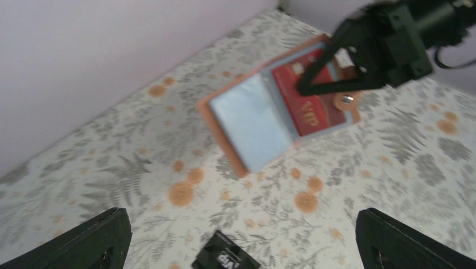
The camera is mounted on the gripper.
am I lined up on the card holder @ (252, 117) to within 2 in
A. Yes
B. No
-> A
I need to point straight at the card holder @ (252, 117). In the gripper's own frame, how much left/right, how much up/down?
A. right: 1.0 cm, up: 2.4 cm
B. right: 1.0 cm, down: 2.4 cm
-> B
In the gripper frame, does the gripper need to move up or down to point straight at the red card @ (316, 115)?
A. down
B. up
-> A
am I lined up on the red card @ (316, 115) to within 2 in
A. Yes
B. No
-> B
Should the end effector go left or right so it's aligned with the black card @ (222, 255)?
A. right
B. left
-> B
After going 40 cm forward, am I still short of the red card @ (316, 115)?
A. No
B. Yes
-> A
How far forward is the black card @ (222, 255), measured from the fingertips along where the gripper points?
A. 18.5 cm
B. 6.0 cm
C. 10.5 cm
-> A
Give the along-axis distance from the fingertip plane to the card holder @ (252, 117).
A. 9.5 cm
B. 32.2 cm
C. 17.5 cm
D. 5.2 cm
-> C
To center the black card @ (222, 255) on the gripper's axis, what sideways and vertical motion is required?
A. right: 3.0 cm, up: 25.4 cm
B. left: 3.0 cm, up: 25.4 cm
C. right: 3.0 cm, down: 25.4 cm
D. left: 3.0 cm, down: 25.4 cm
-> D
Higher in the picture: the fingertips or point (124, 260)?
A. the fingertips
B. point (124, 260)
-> A
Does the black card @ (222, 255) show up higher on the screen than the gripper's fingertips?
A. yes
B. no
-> B
